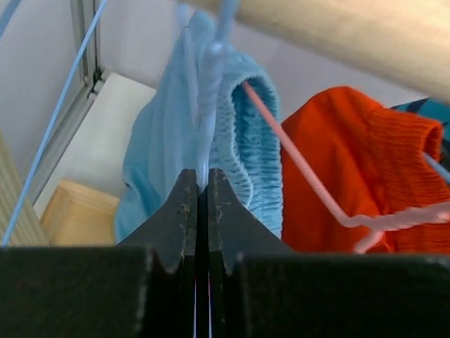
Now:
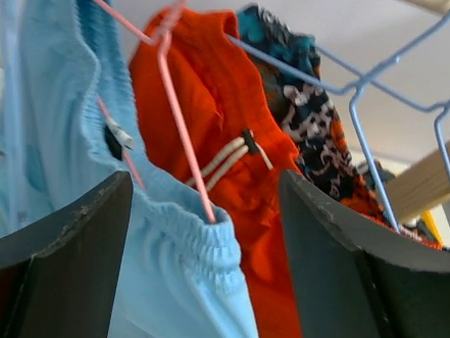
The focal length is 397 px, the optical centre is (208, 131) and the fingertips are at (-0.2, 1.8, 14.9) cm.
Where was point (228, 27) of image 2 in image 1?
[428, 143]
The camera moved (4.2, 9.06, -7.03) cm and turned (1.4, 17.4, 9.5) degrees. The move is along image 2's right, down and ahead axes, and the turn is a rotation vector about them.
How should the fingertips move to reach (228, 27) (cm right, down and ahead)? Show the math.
Match in image 1: (428, 143)
Lens distortion: small
Corrected for the turn = (428, 143) rotated by (-1.4, -17.4, -9.5) degrees = (290, 128)
Parallax in y = 128 - 27 = 101 px
Pixels from centre = 128 - 131 = -3 px
Depth = (focal length × move down - pixels from centre × move ahead) / parallax = (397 × 9.06 - (-3) × (-7.03)) / 101 = (3596.82 - 21.09) / 101 = 3575.73 / 101 = 35.4 cm
Right of the camera = (x - centre x) × depth / focal length = (228 - 208) × 35.4 / 397 = 1.8 cm
Down from the camera = (y - centre y) × depth / focal length = (27 - 131) × 35.4 / 397 = -9.3 cm
Offset = (right, down, depth) - fingertips = (1.8, -9.3, 35.4) - (-0.2, 1.8, 14.9) = (2.0, -11.1, 20.5) cm
Between the fingers? no
